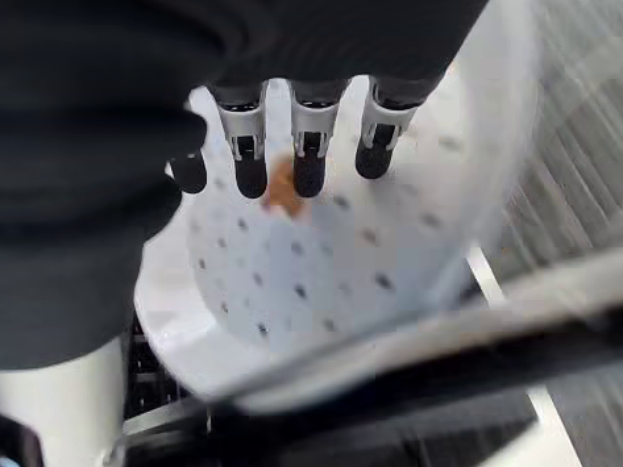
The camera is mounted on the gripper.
Guess how far the spot at pixel [21, 301] is from the lens. about 2.3 inches
The spot at pixel [21, 282] is how far from the camera? about 2.2 inches
Depth reading at the spot at pixel [286, 217]? about 8.8 inches
Does the camera see the spot at pixel [381, 163] at a greater distance than the spot at pixel [111, 458]? Yes or no? yes
